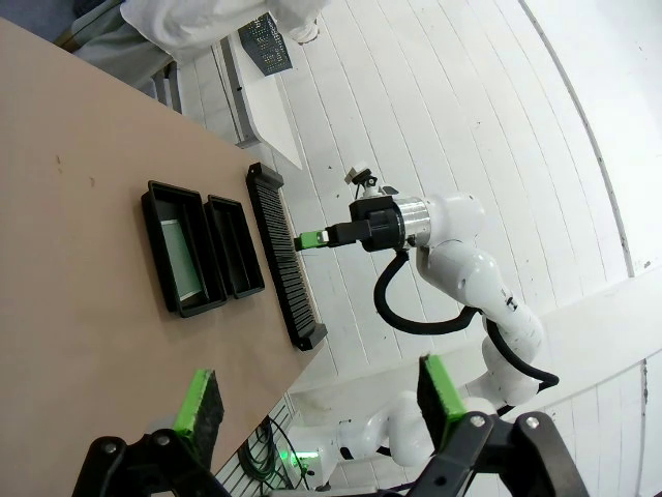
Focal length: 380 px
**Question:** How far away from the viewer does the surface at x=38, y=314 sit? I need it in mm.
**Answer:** 265 mm.

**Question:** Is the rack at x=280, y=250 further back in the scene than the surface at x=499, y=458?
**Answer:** Yes.

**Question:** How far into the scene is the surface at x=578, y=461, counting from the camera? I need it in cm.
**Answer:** 172.5 cm.

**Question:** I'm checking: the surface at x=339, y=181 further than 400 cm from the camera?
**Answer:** No.

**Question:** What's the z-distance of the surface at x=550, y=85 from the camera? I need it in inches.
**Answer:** 72.4 in.

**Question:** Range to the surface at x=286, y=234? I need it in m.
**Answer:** 1.029 m.

